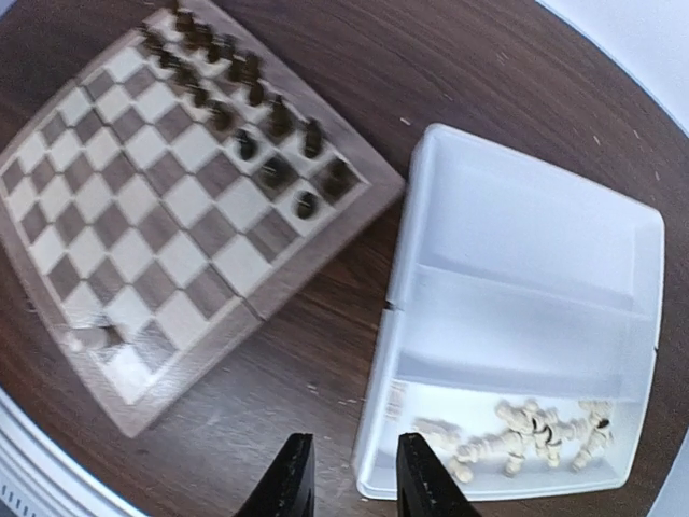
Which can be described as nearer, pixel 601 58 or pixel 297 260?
pixel 297 260

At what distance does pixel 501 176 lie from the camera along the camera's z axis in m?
0.295

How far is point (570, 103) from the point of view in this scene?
0.328 metres

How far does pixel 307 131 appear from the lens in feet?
0.745

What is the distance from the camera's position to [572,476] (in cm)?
24.6

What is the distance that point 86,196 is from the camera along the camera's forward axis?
234 mm

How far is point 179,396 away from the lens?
226mm

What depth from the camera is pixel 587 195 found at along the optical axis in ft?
0.895

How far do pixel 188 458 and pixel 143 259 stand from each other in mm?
160

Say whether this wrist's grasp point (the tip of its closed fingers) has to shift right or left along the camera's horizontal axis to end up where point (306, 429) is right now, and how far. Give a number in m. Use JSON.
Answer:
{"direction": "left", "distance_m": 0.035}

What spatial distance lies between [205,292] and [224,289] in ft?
0.047

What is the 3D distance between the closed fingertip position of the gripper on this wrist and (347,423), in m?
0.183

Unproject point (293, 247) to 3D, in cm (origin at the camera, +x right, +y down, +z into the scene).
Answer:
(-3.8, -0.6, 24.8)

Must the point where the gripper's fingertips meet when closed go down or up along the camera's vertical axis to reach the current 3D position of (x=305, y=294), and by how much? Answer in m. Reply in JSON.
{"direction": "up", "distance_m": 0.026}

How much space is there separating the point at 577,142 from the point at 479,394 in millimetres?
273

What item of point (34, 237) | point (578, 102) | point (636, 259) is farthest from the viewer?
point (578, 102)

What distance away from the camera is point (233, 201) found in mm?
247

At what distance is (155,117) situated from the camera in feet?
0.817

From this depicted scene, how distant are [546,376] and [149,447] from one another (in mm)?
342

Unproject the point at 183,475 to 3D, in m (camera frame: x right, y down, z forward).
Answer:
(-0.134, 0.177, 0.237)

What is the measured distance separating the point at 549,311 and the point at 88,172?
1.331ft

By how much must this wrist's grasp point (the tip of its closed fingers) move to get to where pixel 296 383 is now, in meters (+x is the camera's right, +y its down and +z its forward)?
(-0.041, 0.041, 0.167)

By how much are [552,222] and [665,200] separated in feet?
0.695

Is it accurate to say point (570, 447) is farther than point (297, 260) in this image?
Yes

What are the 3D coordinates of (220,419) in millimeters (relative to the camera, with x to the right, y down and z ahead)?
(-99, 125, 248)

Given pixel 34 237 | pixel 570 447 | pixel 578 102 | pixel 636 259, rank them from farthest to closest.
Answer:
pixel 578 102, pixel 636 259, pixel 570 447, pixel 34 237

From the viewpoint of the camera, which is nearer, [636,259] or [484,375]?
[484,375]
